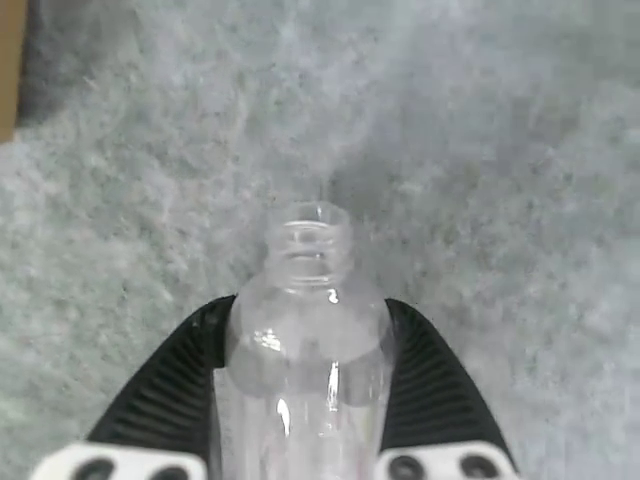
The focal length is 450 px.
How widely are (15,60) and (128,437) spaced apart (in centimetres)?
9.0

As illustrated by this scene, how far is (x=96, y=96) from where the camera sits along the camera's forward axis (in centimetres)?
11.4

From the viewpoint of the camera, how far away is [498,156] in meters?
0.119

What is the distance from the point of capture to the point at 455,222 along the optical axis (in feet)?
0.417

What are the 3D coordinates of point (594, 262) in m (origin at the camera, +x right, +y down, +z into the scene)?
(0.078, 0.006, 0.132)

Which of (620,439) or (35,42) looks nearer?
(35,42)

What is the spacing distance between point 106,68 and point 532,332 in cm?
14.2

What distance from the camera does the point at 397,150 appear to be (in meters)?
0.119

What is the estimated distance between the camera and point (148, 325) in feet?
0.463

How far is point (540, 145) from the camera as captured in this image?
11.8 centimetres

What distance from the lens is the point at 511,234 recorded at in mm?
129

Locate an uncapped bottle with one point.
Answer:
(305, 290)

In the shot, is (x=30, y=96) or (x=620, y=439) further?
(x=620, y=439)

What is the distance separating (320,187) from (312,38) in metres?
0.037

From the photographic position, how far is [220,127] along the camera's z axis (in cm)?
11.7

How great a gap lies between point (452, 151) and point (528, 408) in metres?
0.095

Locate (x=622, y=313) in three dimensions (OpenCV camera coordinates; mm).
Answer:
(90, 22, 139)
